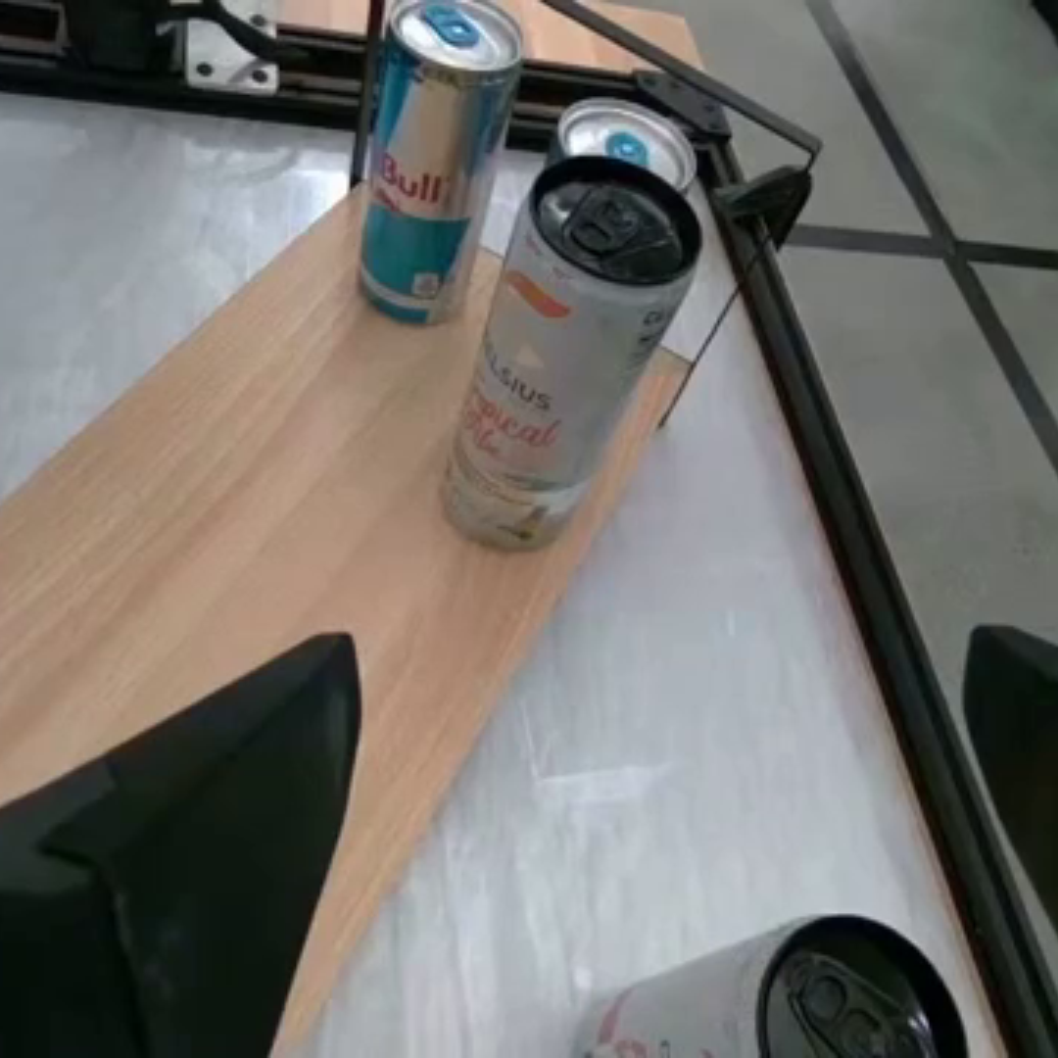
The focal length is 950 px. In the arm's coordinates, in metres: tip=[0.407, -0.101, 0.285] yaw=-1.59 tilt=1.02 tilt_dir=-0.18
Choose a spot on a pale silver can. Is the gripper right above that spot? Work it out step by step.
Pale silver can: pixel (553, 354)
Spot straight below the gripper: (378, 1046)
Gap right in the picture ≈ 0.016 m
Gap up in the picture ≈ 0.172 m
Picture right, in the arm's axes = (cos(yaw), sin(yaw)) = (cos(-1.59), sin(-1.59)) = (-0.019, -1.000)
Picture up, in the arm's axes = (-sin(yaw), cos(yaw)) = (1.000, -0.019)
Move = gap right × picture right + gap up × picture up = 0.016 × (-0.019, -1.000) + 0.172 × (1.000, -0.019) = (0.172, -0.019) m
Goal = tip + move = (0.407, -0.101) + (0.172, -0.019) = (0.579, -0.120) m
Distance to move = √(0.172² + (-0.019)²) = 0.173 m
Lined up (within 0.02 m)? 0.173 ≥ 0.02, so no
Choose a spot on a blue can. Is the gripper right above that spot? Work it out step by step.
Blue can: pixel (415, 160)
Spot straight below the gripper: (378, 1046)
Gap right in the picture ≈ -0.037 m, ignoring height (the point only appears right of the landing spot because of the viewpoint)
Gap up in the picture ≈ 0.278 m
Picture right, in the arm's axes = (cos(yaw), sin(yaw)) = (cos(-1.59), sin(-1.59)) = (-0.019, -1.000)
Picture up, in the arm's axes = (-sin(yaw), cos(yaw)) = (1.000, -0.019)
Move = gap right × picture right + gap up × picture up = -0.037 × (-0.019, -1.000) + 0.278 × (1.000, -0.019) = (0.279, 0.032) m
Goal = tip + move = (0.407, -0.101) + (0.279, 0.032) = (0.686, -0.069) m
Distance to move = √(0.279² + 0.032²) = 0.281 m
Lined up (within 0.02 m)? 0.281 ≥ 0.02, so no
